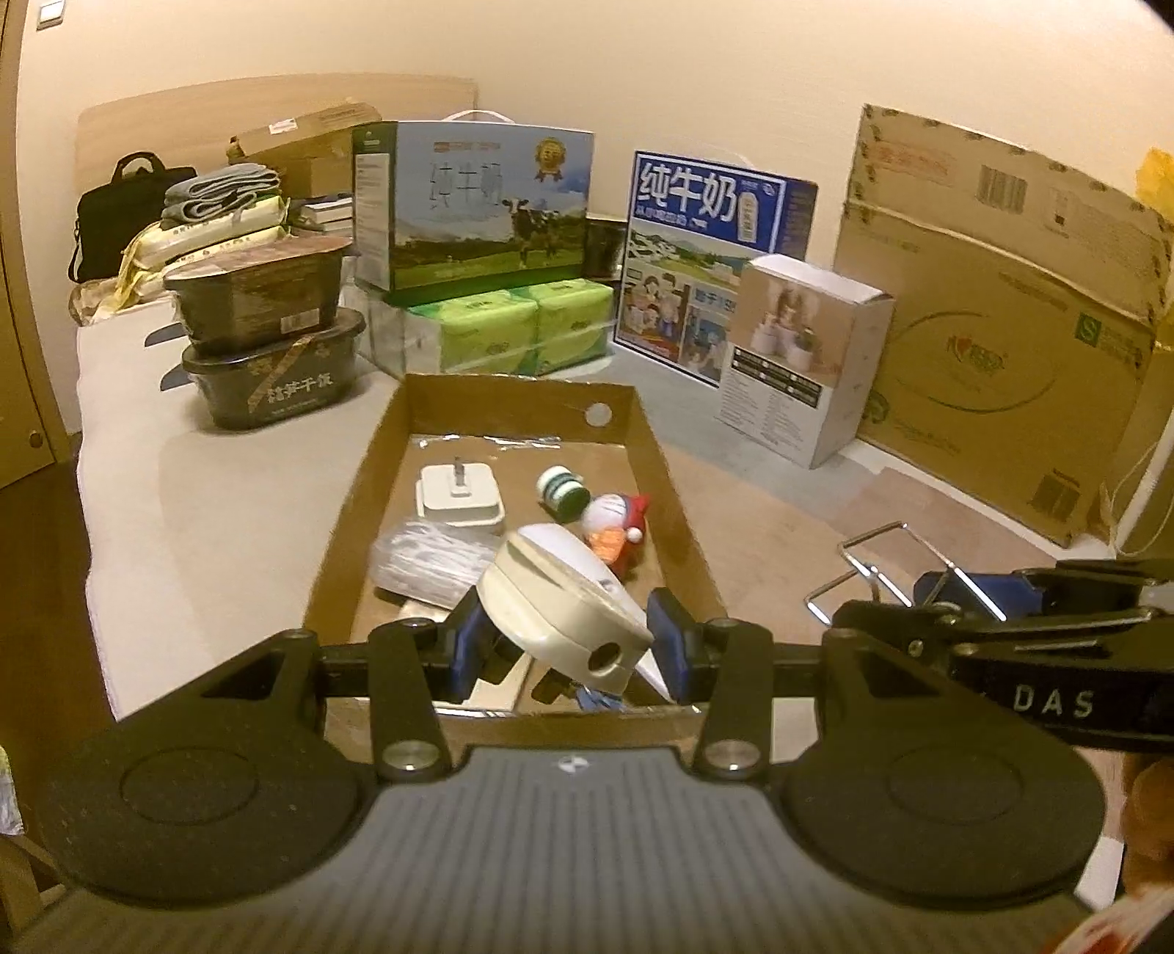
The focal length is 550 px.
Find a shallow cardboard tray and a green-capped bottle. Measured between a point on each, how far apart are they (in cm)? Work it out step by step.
Shallow cardboard tray: at (367, 485), depth ≈ 35.9 cm
Green-capped bottle: at (562, 496), depth ≈ 40.9 cm
Gap across the image ≈ 13.4 cm
Depth gap = 40.9 - 35.9 = 5.0 cm
Distance = √(gap across the image² + depth gap²) = √(13.4² + 5.0²) = 14.3 cm
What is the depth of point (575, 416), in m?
0.51
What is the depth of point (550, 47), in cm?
134.4
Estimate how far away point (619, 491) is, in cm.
46.2
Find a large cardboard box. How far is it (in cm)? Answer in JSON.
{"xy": [1006, 331], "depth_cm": 42.7}
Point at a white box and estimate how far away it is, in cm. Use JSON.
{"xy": [800, 360], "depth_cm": 49.6}
